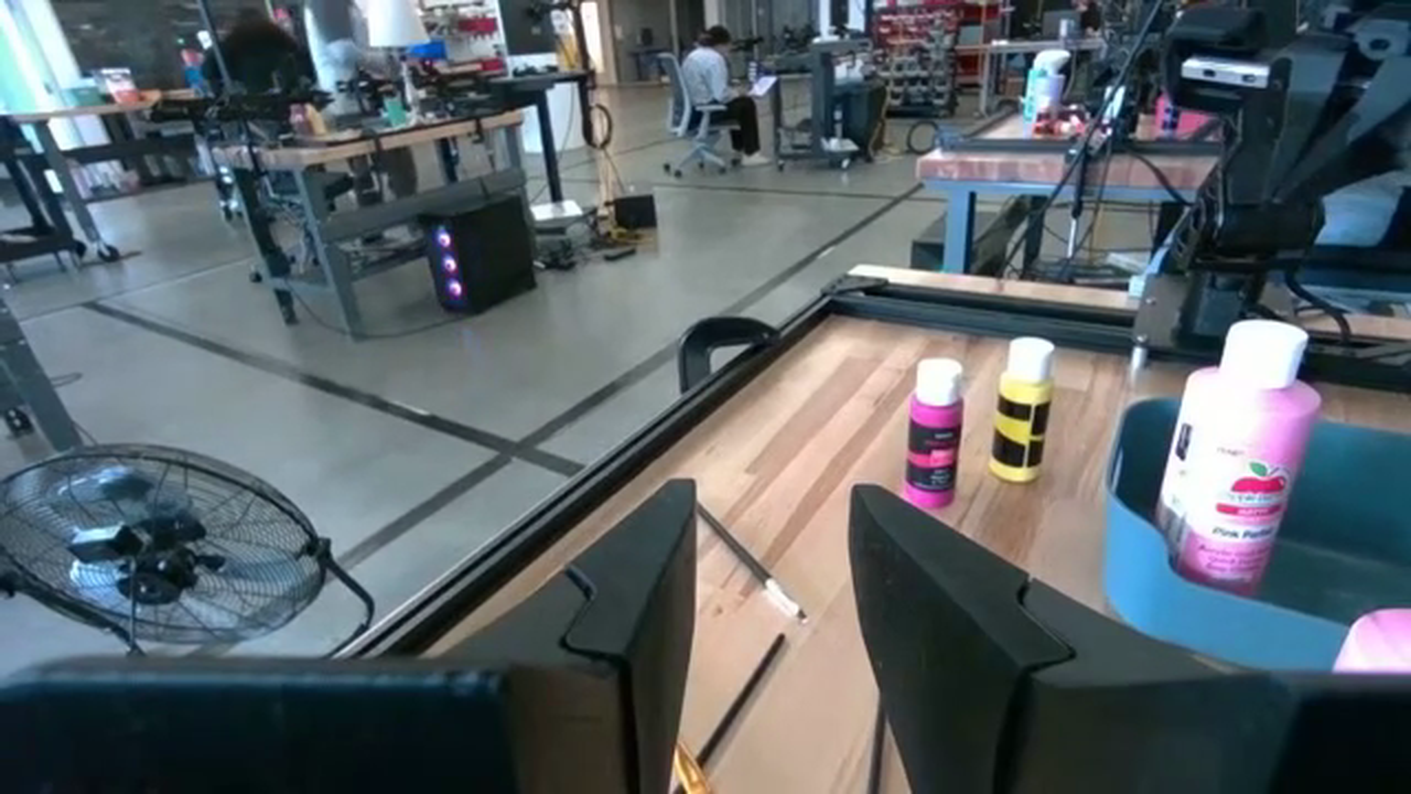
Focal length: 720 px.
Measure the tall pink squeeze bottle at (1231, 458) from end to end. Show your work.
Real size: about 12.7 cm
Opposite edges: (1192, 578), (1277, 323)
Size in pixels = sqrt((1277 - 1192)^2 + (578 - 323)^2) = 269 px
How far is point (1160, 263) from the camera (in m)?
0.76
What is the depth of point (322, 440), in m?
2.43
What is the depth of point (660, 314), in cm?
333.3
